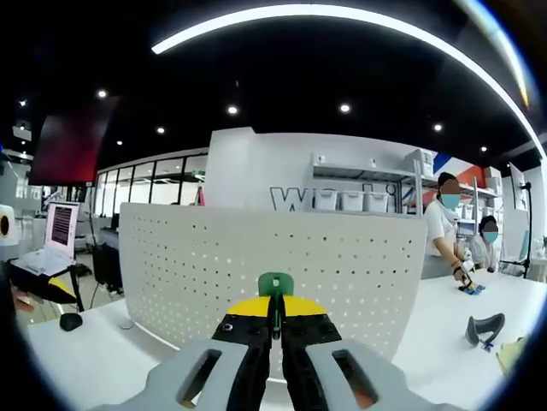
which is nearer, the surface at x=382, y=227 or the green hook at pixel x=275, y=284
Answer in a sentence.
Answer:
The green hook at pixel x=275, y=284 is in front.
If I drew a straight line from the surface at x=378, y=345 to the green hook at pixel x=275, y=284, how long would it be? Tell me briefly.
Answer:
Looks like 316 mm.
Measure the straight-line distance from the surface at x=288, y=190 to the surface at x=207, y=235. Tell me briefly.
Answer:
About 2479 mm apart.
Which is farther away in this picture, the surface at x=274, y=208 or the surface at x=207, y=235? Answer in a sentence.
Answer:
The surface at x=274, y=208 is further away.
